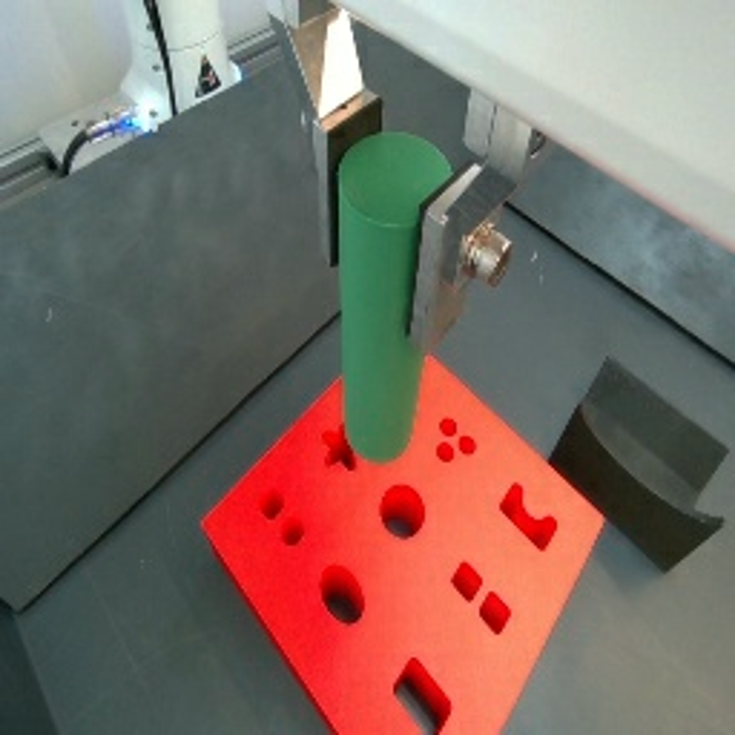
green peg pixel ... [383, 302]
pixel [58, 308] vs pixel [262, 116] closest ... Pixel [58, 308]
distance camera to the red block seen at [403, 561] ... 339 mm
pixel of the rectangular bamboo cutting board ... Rectangular bamboo cutting board not visible
closer one (pixel [394, 179], pixel [475, 610]) ... Pixel [394, 179]
